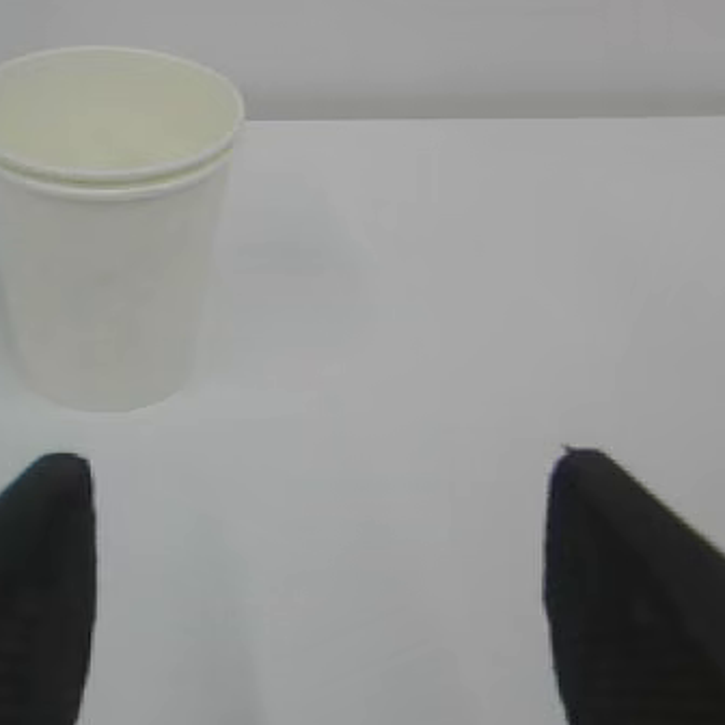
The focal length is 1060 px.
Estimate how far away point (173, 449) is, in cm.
29.3
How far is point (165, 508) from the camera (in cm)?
27.6
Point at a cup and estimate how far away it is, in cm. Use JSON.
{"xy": [104, 223], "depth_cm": 26.2}
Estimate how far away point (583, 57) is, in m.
0.50
